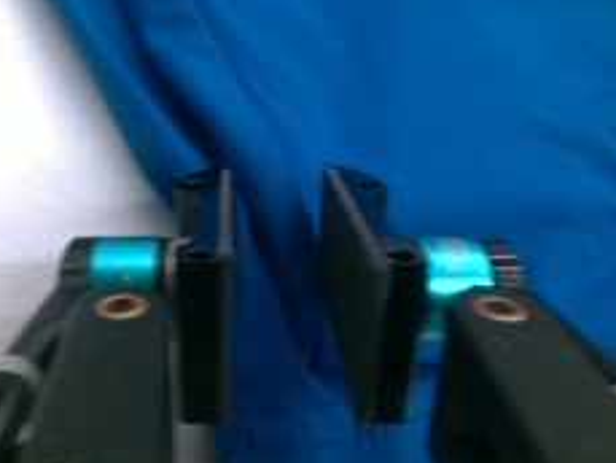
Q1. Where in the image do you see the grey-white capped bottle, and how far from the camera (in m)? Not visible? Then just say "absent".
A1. absent

Q2. Between the point at (493, 415) and the point at (240, 36), what's the distance? A rough figure will do.
A2. 0.09 metres.

Q3. In terms of distance to the camera, which is greater: the cloth at (461, 52) or the point at (84, 262)? Not visible? Then just say "absent".
A3. The cloth at (461, 52).

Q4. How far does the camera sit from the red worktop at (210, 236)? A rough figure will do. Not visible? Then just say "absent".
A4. absent

